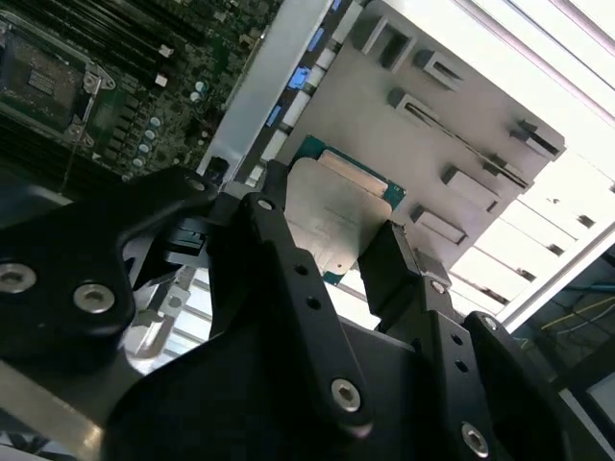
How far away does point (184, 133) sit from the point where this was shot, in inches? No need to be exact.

Approximately 13 inches.

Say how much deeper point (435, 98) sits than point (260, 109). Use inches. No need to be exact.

I'd say 6 inches.

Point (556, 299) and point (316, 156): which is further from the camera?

point (556, 299)

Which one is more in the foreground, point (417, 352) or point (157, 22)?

Going with point (417, 352).

